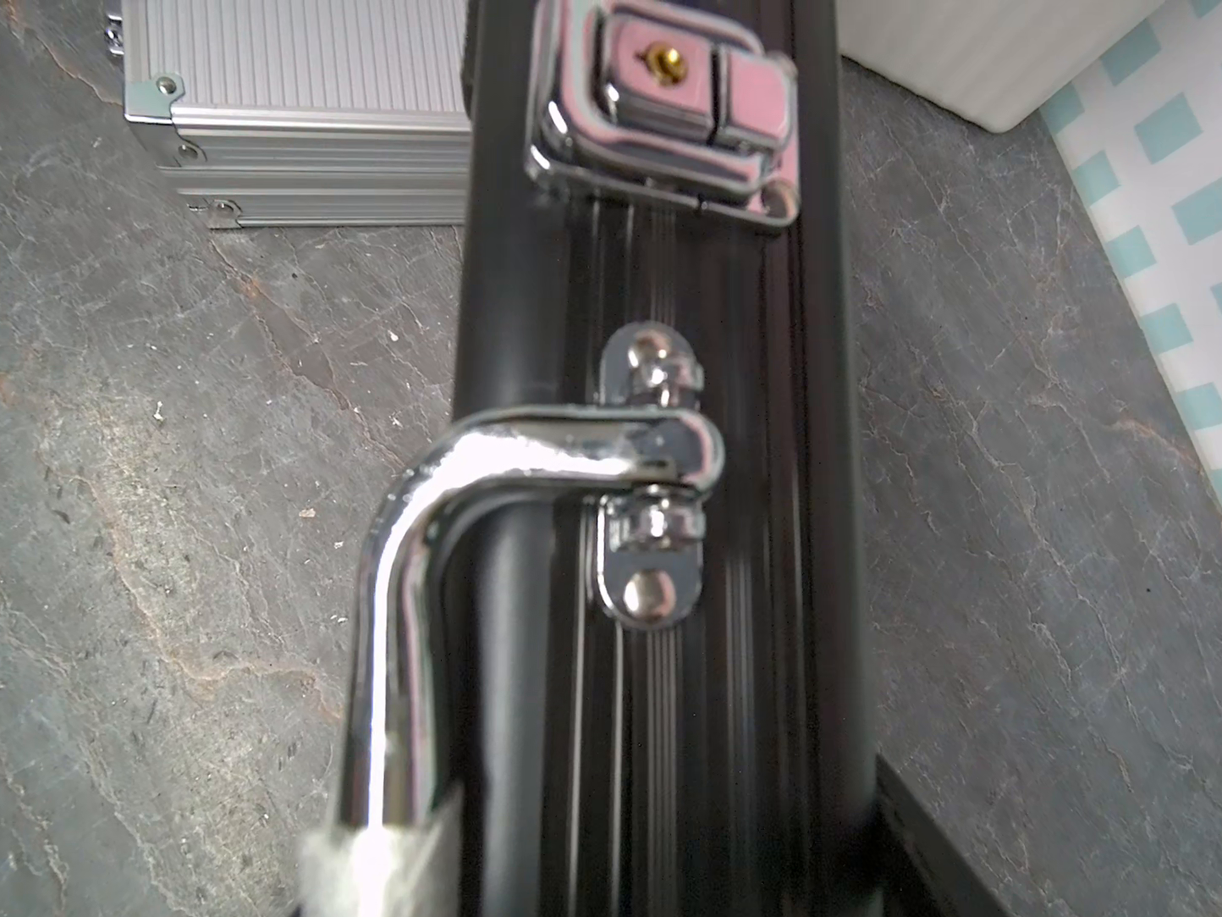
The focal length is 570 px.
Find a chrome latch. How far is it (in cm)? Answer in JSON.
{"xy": [665, 100], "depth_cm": 7.7}
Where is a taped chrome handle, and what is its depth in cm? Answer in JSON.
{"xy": [524, 453], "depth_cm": 6.4}
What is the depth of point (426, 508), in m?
0.06
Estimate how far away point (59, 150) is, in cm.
25.9
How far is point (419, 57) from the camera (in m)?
0.24
